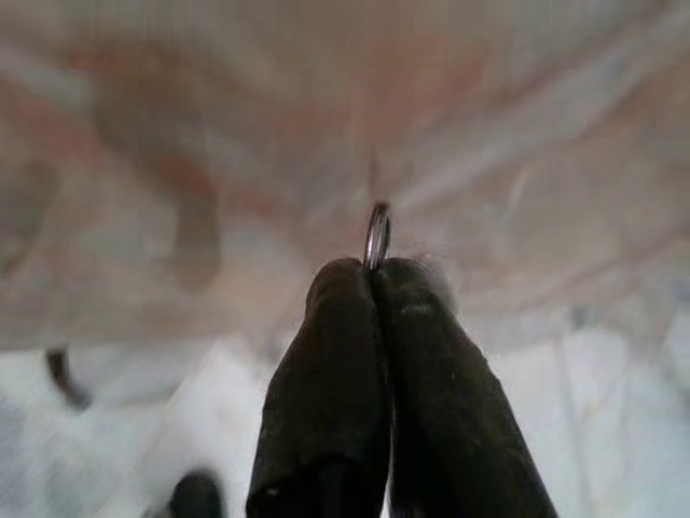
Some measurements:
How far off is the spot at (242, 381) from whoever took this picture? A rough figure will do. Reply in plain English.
Roughly 65 cm.
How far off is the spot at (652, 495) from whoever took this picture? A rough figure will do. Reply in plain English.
Roughly 78 cm.
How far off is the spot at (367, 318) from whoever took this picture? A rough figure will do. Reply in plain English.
Roughly 7 cm.
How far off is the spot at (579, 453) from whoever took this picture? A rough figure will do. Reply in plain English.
Roughly 76 cm.
